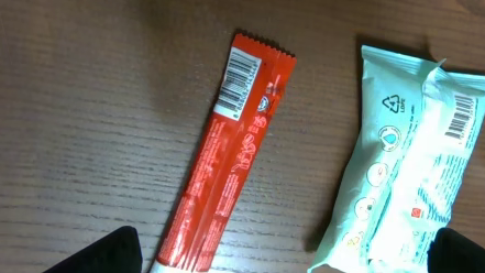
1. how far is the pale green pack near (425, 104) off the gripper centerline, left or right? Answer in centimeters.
right 7.3 cm
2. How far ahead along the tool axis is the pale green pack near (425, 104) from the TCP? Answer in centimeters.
9.6 cm
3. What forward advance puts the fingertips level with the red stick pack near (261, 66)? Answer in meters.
0.101 m
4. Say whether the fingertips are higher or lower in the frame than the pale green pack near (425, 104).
lower
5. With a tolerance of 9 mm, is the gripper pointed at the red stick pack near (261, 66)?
no
